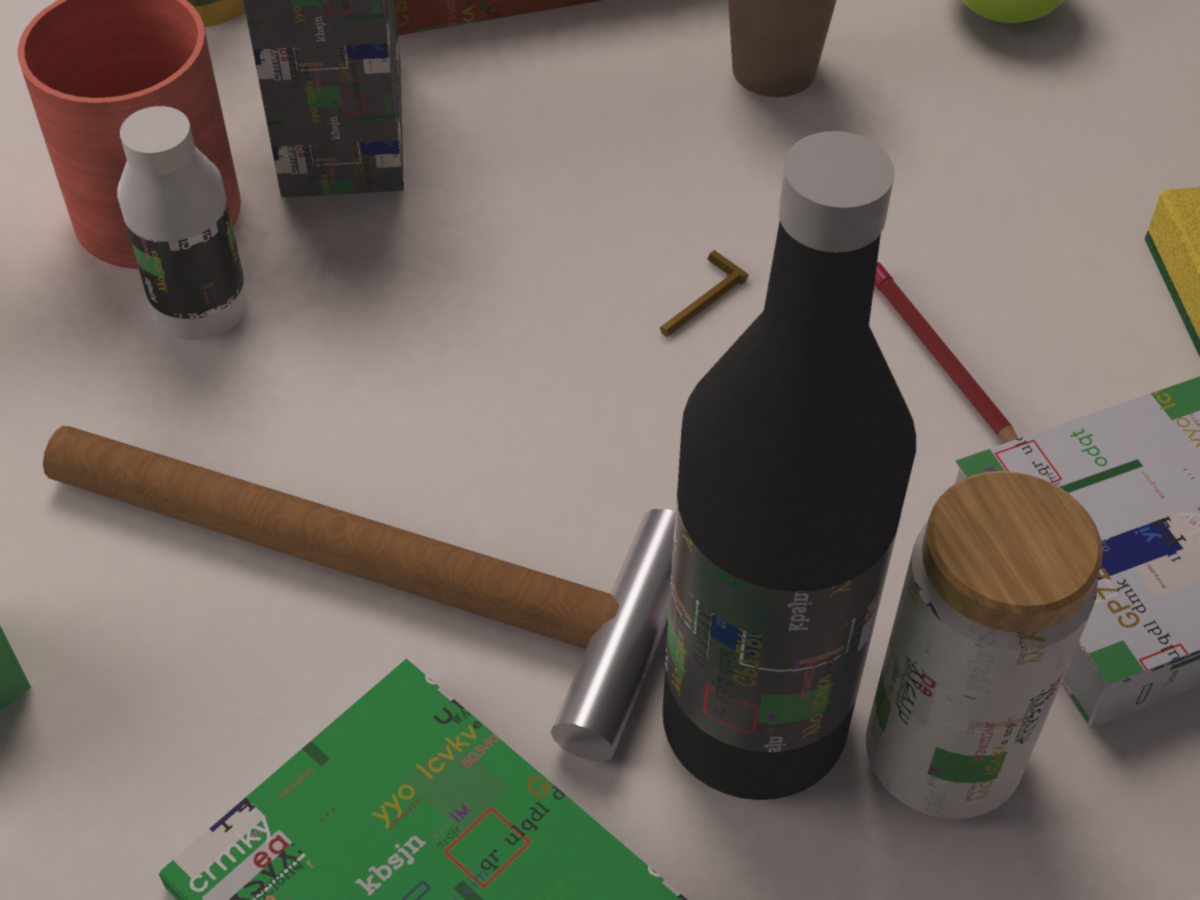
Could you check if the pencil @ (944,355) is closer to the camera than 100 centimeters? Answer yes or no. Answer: Yes.
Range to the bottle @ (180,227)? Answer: ~77.6 centimeters.
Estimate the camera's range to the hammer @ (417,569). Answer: ~72.7 centimeters.
